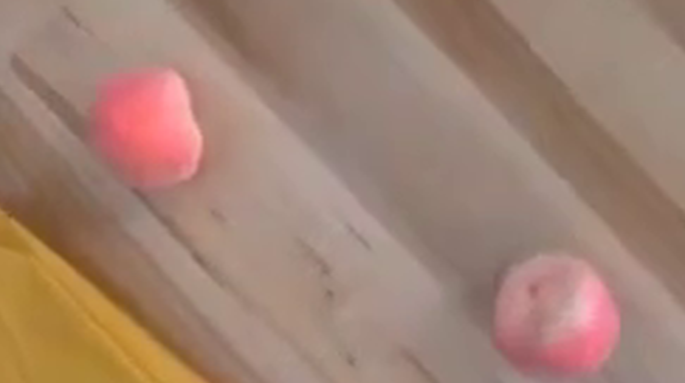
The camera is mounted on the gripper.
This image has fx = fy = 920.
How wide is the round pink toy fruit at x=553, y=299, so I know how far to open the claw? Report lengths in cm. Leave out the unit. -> 3.0
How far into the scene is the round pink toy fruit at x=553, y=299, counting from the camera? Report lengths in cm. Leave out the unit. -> 22.4
